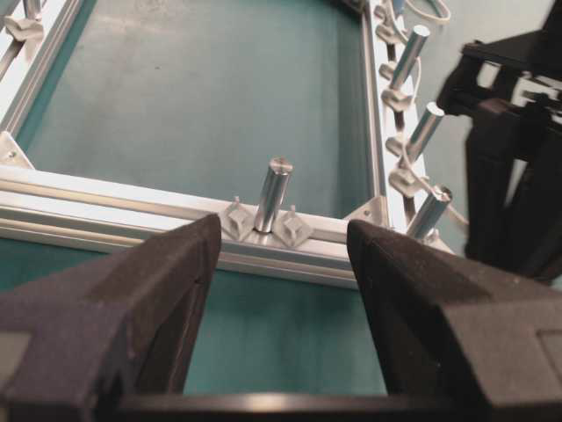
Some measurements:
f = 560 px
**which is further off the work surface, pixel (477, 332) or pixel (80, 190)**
pixel (477, 332)

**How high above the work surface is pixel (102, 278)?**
21.7 centimetres

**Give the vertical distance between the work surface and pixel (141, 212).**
2.4 centimetres

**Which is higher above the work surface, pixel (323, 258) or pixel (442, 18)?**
pixel (323, 258)

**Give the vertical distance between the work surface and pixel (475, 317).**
23.4 centimetres

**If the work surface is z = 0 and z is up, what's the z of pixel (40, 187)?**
2.7 centimetres

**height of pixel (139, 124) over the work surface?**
0.0 centimetres

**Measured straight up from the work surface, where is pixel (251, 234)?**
2.9 centimetres

